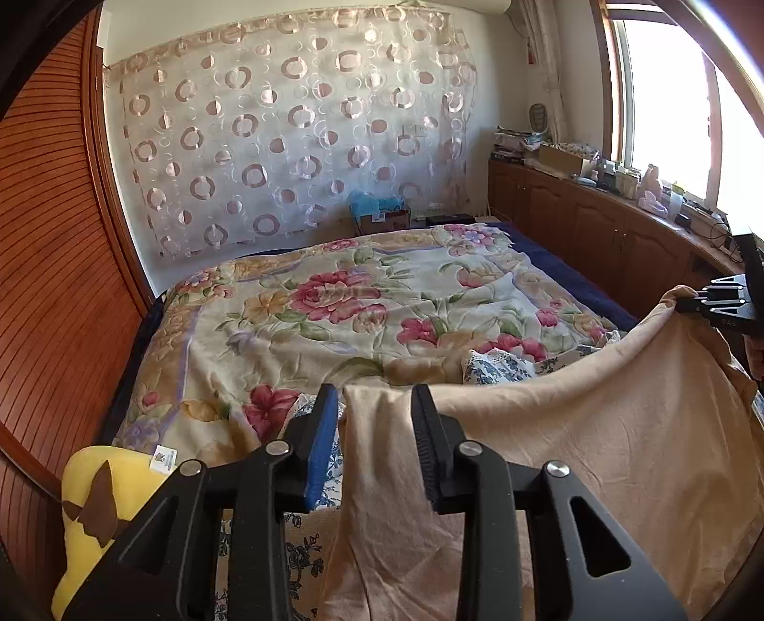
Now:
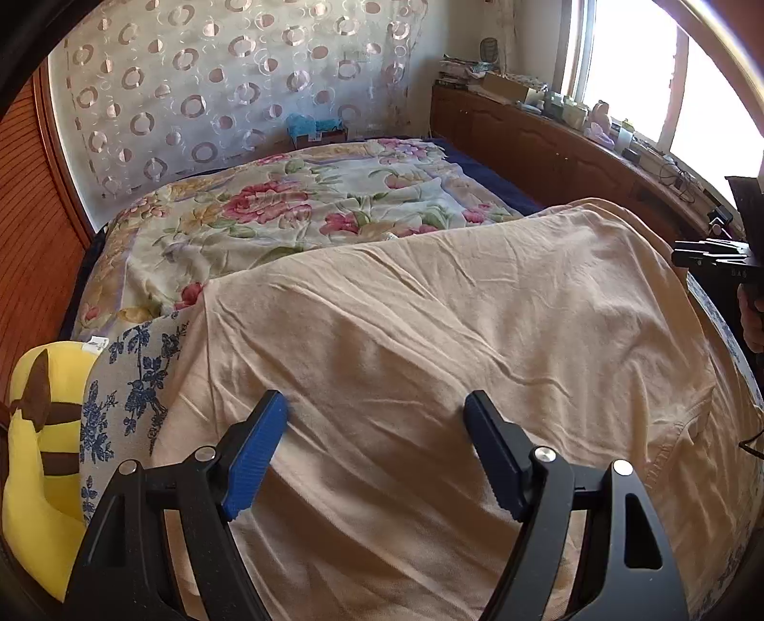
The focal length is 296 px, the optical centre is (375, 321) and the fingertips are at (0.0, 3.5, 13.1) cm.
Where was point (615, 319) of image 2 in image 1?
[692, 489]
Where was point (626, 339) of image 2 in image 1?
[696, 506]
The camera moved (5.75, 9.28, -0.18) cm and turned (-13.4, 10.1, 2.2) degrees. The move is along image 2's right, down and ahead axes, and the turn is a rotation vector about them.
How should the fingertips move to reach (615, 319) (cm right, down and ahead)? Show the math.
Same point in image 1: (692, 489)
Lens distortion: too large to triangulate
Depth ~ 16.4 cm
Right of the camera ~ 17.7 cm
Down from the camera ~ -0.1 cm
From the fingertips = (right, down, depth) - fingertips = (17.7, -0.1, 16.4) - (0.0, 3.5, 13.1) = (17.7, -3.6, 3.3) cm
Between the fingers? no
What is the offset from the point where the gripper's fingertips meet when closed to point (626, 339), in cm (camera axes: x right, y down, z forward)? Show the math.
Same point in image 1: (696, 506)
Lens distortion: too large to triangulate
Depth ~ 15.2 cm
Right of the camera ~ 17.8 cm
Down from the camera ~ 1.3 cm
From the fingertips = (right, down, depth) - fingertips = (17.8, 1.3, 15.2) - (0.0, 3.5, 13.1) = (17.8, -2.2, 2.1) cm
Between the fingers? no
